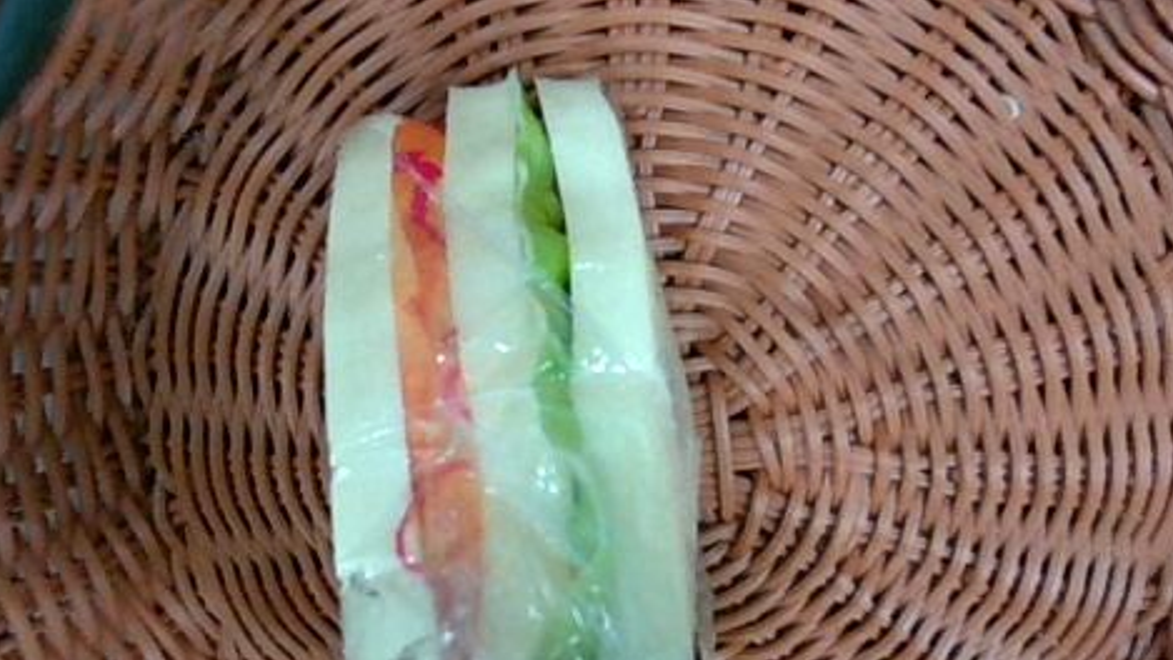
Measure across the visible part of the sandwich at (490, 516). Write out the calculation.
Physical size ≈ 4.7 cm
Endpoints: (334, 525), (696, 505)
Size in pixels = √((696 - 334)² + (525 - 505)²) = 363 px
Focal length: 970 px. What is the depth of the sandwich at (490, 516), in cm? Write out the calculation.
Distance = focal length × physical size / size in pixels = 970 × 4.7 / 363 = 12.6 cm
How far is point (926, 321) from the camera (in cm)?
18.1
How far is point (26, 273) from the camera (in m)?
0.180
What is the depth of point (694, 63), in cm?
17.7
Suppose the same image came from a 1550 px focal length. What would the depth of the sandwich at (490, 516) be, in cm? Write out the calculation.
Distance = focal length × physical size / size in pixels = 1550 × 4.7 / 363 = 20.1 cm
